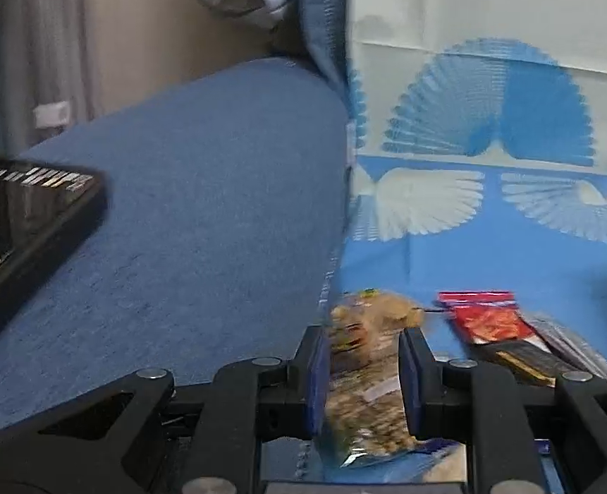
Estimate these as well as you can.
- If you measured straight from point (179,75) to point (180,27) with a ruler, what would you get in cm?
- 8.4 cm
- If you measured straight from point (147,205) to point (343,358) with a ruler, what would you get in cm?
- 17.7 cm
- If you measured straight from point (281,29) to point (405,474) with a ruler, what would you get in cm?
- 57.3 cm
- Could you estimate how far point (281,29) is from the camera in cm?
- 65.4 cm
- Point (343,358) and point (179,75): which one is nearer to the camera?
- point (343,358)
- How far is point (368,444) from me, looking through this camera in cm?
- 25.6 cm
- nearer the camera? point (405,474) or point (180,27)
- point (405,474)
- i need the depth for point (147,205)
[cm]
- 19.6 cm
